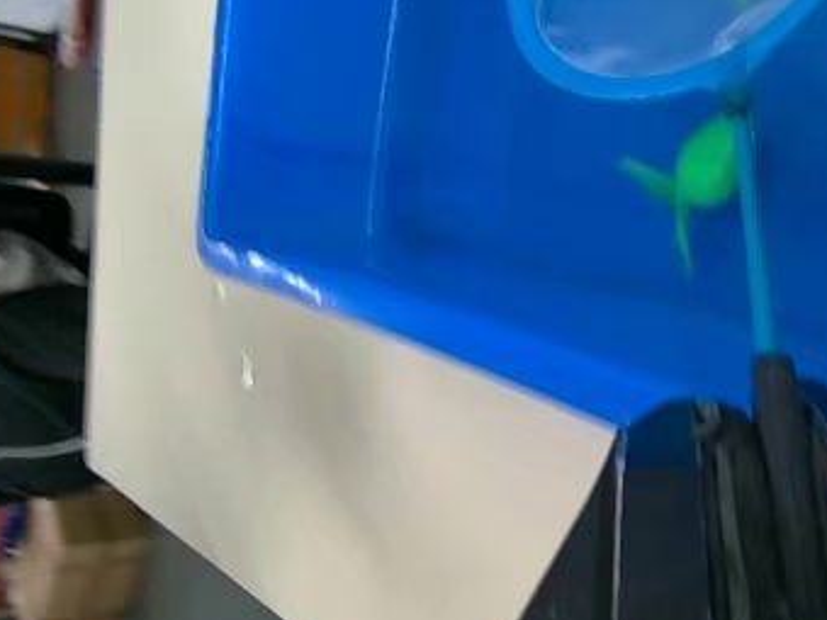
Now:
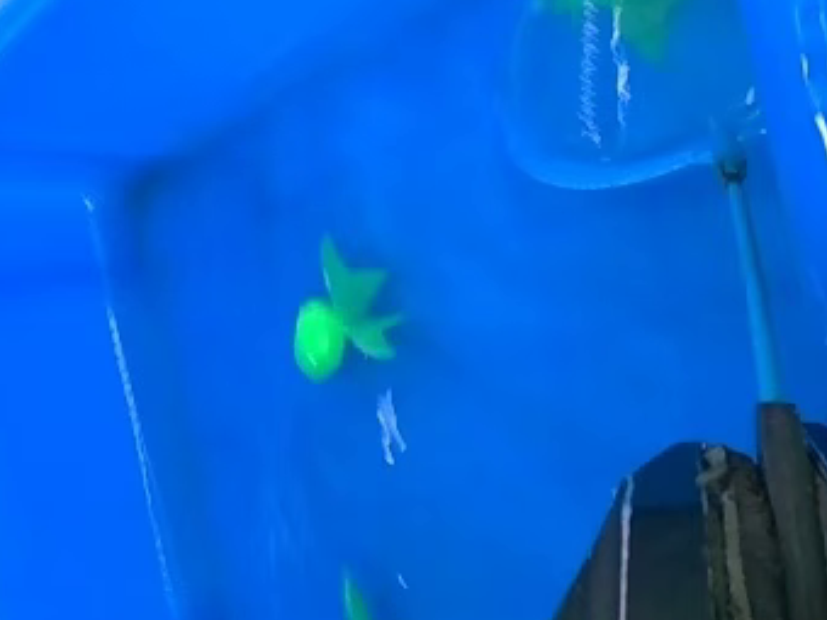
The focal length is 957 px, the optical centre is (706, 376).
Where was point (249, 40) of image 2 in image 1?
out of view
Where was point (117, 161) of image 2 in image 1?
out of view
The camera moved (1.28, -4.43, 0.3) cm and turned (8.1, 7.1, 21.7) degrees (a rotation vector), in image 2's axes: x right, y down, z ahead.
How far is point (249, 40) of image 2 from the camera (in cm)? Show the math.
Same point in image 1: out of view, so can't triangulate
Depth ≈ 20.8 cm
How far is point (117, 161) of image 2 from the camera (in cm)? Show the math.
Same point in image 1: out of view, so can't triangulate
Depth ≈ 26.9 cm
